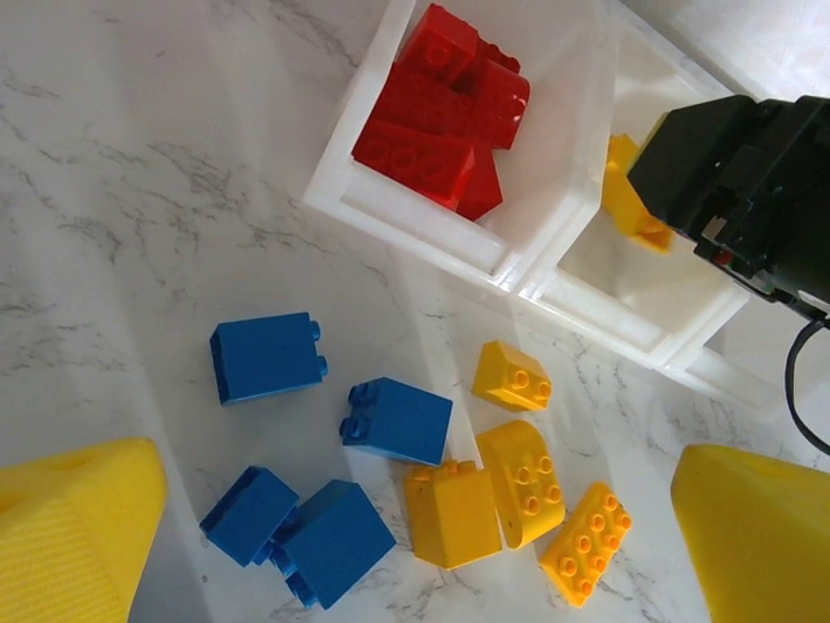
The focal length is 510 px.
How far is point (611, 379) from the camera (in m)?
0.34
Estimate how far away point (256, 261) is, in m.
0.25
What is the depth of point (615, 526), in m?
0.30
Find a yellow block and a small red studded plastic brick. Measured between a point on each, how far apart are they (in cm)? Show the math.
Yellow block: pixel (575, 561), depth ≈ 28.0 cm
Small red studded plastic brick: pixel (438, 48), depth ≈ 28.1 cm
Gap across the image ≈ 29.5 cm
Depth gap = 28.1 - 28.0 = 0.1 cm
Distance = √(gap across the image² + depth gap²) = √(29.5² + 0.1²) = 29.5 cm
